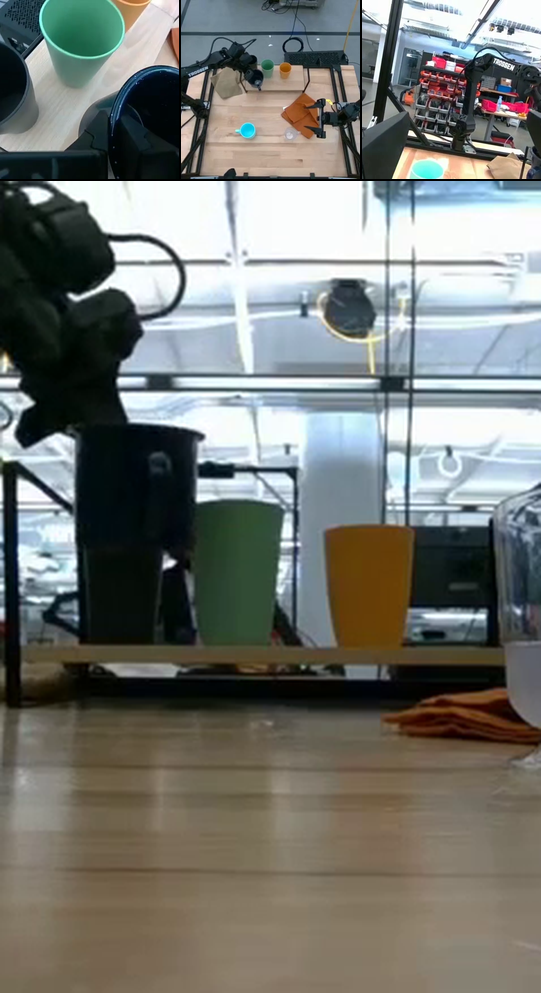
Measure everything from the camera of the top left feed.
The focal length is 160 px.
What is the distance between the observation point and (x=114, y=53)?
0.299 m

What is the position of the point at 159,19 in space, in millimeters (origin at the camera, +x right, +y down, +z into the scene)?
(157, -157, 351)

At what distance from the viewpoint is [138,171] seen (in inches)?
2.35

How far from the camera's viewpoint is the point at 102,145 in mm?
61

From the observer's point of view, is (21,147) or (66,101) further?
(66,101)

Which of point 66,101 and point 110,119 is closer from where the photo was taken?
point 110,119

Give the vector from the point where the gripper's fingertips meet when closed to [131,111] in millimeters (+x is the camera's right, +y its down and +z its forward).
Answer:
(28, 2, 51)

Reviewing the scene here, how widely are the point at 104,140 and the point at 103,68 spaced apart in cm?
22.7

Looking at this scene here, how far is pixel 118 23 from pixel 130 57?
0.448 ft

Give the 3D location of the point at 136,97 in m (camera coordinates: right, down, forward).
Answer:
(0.043, 0.007, 0.145)

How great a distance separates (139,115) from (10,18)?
0.661 m

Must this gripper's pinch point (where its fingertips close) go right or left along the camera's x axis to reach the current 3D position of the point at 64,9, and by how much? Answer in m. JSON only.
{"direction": "left", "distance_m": 0.041}

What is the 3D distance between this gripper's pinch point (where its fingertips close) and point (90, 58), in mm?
61

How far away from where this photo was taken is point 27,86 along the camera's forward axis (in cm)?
12.0

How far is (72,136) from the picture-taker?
239mm

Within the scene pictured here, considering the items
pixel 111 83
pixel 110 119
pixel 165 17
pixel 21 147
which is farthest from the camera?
pixel 165 17

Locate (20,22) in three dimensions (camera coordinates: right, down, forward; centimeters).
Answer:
(-26.7, -25.8, 63.4)

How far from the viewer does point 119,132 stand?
0.085 meters

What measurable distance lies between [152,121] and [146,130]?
0.292 ft

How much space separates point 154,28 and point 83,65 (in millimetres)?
252

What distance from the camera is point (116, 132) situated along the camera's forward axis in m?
0.087

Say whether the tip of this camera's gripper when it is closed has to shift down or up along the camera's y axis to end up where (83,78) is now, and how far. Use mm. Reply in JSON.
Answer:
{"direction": "up", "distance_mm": 35}

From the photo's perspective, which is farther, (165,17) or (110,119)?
(165,17)

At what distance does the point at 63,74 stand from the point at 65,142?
0.324 ft

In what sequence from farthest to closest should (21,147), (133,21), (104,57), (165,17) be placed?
(165,17), (133,21), (21,147), (104,57)

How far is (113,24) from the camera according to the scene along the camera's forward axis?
181mm

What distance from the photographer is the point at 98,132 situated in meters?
0.072
